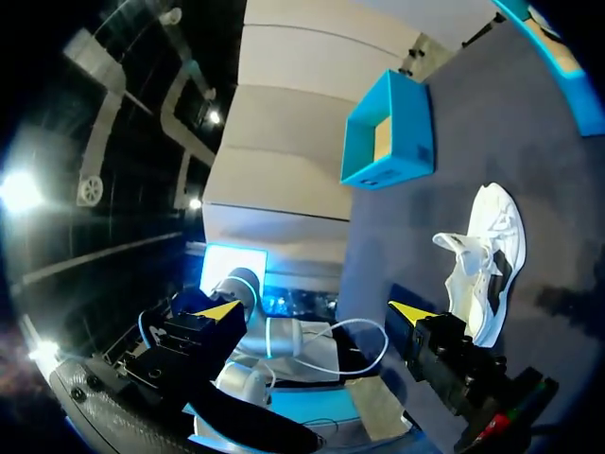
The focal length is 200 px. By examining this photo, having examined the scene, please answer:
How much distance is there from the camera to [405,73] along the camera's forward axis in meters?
1.497

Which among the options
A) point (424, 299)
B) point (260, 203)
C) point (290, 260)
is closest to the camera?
point (424, 299)

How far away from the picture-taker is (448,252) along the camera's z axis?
0.371 meters

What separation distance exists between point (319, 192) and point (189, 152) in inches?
163.72

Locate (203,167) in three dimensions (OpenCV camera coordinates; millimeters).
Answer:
(-2997, -1727, 4506)

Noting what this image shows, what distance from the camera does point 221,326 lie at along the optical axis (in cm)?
7.9

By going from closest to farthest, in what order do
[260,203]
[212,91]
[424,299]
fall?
[424,299] → [260,203] → [212,91]

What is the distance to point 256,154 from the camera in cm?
190.1

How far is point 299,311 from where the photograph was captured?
7.177 feet

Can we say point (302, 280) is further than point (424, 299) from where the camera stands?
Yes

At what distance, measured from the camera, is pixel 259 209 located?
1790 millimetres

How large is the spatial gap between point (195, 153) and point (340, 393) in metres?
5.921

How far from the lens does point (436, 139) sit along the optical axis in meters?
0.418

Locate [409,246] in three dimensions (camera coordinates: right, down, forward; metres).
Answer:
(0.265, 0.039, 0.519)

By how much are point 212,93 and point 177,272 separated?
4.854 meters

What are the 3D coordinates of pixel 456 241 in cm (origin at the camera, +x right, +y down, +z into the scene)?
(16.9, 1.1, 19.8)

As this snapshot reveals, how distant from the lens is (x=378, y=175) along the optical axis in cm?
56.9

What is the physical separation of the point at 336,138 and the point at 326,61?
0.893 meters

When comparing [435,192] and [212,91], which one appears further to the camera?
[212,91]

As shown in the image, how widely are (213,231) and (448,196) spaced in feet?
6.695

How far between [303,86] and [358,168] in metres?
1.808

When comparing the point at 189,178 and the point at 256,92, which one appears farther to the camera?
the point at 189,178

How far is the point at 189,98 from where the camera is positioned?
319.5cm
